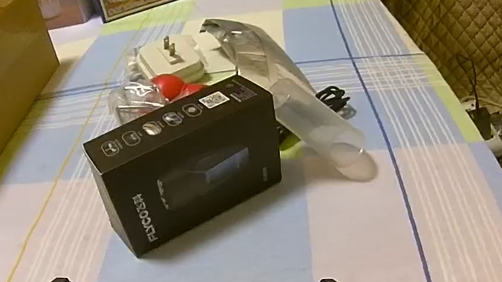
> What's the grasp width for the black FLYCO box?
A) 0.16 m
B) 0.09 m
B
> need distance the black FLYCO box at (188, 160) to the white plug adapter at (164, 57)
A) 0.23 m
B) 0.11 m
A
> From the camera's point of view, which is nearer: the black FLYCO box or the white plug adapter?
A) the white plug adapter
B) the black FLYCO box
B
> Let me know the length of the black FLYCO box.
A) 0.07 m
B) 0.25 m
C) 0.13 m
C
